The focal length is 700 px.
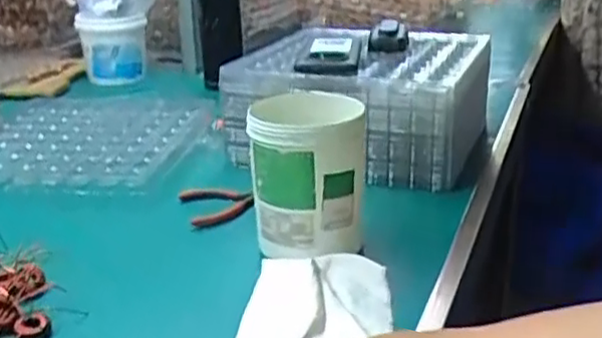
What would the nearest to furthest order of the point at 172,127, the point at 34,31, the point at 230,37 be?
the point at 172,127 → the point at 230,37 → the point at 34,31

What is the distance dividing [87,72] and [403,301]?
730mm

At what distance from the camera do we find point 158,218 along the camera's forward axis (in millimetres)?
727

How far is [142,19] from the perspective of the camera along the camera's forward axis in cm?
120.7

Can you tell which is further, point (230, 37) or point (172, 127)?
point (230, 37)

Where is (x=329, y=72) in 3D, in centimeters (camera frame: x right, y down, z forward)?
(3.2, -10.8, 78.5)

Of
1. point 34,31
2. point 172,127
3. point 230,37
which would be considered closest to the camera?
point 172,127

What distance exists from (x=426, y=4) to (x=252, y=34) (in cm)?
38.0

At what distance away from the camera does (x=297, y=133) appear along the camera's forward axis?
0.577 m

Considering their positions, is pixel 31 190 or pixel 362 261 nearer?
pixel 362 261

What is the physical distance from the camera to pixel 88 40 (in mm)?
1194

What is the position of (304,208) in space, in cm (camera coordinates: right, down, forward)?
(0.3, 3.4, 60.5)

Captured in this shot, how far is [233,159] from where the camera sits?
33.90 inches

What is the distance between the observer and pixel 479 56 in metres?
1.001

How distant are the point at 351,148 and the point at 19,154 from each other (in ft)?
1.504

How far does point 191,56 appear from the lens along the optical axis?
122.9cm

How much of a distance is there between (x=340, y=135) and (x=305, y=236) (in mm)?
94

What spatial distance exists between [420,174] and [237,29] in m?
0.450

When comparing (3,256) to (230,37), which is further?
(230,37)

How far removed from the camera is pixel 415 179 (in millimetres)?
784

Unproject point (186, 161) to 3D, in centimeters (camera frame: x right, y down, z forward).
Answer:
(-13.8, -0.8, 84.1)

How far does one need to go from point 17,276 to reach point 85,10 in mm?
728

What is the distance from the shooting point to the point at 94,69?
122.3 centimetres
